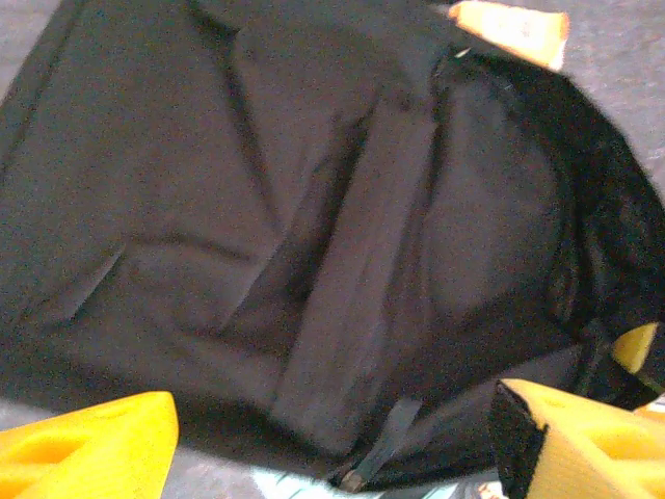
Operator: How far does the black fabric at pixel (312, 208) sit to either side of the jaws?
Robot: left: 0.013 metres
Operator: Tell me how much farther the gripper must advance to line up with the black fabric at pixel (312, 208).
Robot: ~0.160 metres
